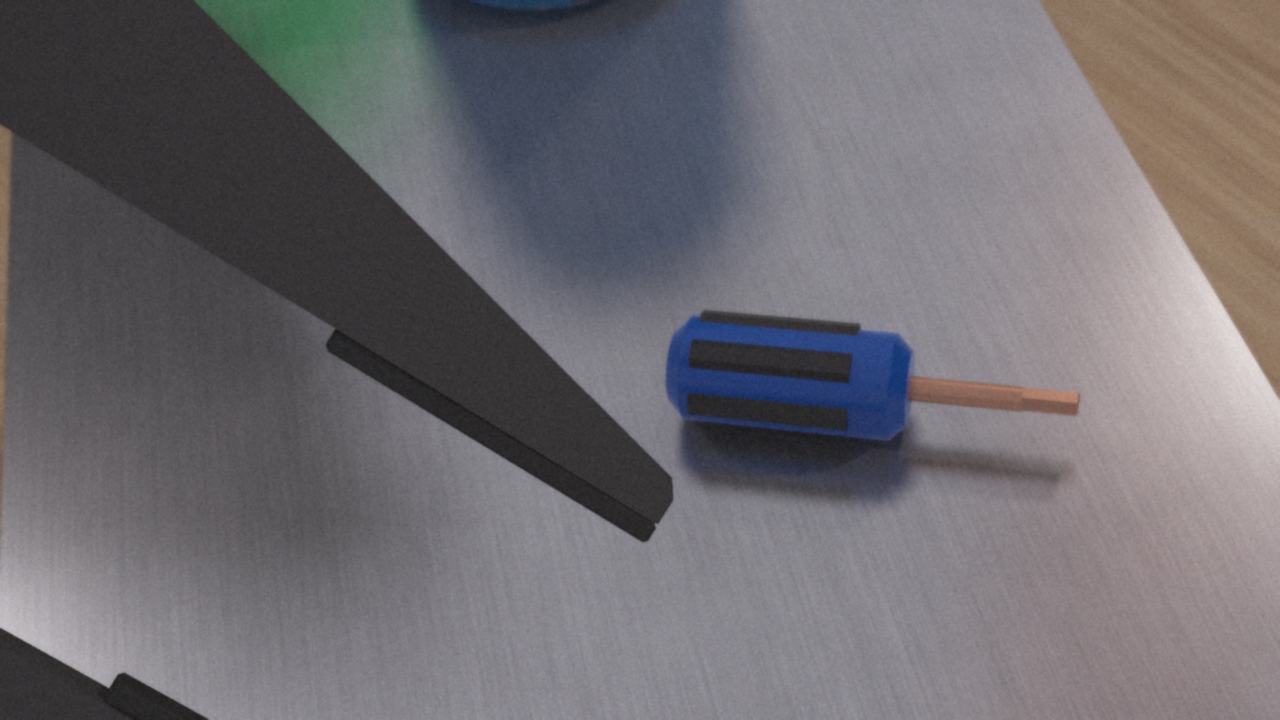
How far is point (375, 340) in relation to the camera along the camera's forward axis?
17.5cm

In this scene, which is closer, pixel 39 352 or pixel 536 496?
pixel 536 496

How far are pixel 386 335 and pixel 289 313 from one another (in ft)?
0.637

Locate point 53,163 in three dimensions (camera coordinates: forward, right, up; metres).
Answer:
(0.404, -0.138, 0.046)

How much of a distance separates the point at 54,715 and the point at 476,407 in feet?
0.173

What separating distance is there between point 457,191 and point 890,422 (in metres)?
0.121

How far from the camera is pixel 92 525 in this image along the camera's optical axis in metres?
0.335

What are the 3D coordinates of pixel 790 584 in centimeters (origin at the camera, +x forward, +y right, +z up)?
(30.6, 2.7, -4.0)

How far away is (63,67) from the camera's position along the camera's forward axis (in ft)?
0.550

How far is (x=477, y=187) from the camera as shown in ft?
1.246

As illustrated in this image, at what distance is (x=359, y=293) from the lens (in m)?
0.175

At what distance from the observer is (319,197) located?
17.3cm

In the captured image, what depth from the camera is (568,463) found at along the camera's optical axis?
18.0 centimetres

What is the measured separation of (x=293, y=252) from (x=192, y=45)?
0.074 ft

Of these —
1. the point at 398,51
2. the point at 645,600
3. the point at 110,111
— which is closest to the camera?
the point at 110,111

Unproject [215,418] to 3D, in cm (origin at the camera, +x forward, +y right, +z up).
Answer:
(34.8, -8.6, -1.2)

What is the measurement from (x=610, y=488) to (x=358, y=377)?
0.177 meters

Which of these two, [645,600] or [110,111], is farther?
[645,600]

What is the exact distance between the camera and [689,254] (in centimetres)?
35.9

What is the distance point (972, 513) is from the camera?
310 millimetres

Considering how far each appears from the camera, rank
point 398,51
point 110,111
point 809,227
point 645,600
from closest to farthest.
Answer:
point 110,111 < point 645,600 < point 809,227 < point 398,51

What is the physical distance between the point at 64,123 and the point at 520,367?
0.051 m

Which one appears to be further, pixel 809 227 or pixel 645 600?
pixel 809 227
